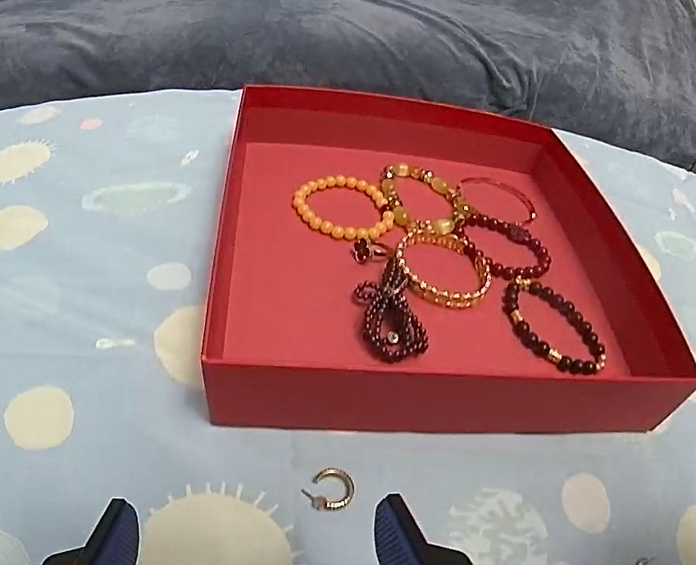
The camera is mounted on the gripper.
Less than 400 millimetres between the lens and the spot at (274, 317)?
Yes.
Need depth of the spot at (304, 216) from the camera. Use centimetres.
30.6 centimetres or so.
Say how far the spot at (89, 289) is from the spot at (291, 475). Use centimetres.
14.9 centimetres
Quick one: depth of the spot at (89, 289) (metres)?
Somewhere near 0.247 metres.
